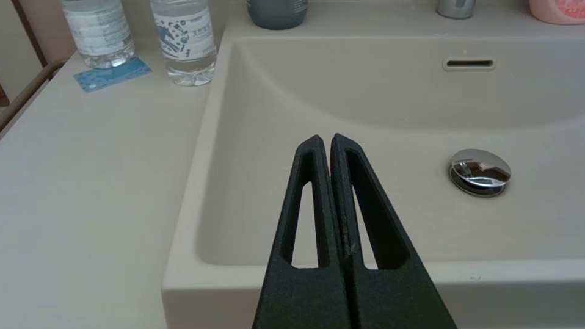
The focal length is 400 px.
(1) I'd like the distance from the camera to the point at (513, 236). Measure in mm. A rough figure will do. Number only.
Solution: 394
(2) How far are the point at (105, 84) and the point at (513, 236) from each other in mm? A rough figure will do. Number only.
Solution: 483
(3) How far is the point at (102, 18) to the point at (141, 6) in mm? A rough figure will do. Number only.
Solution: 83
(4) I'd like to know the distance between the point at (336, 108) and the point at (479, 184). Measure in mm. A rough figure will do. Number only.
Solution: 189
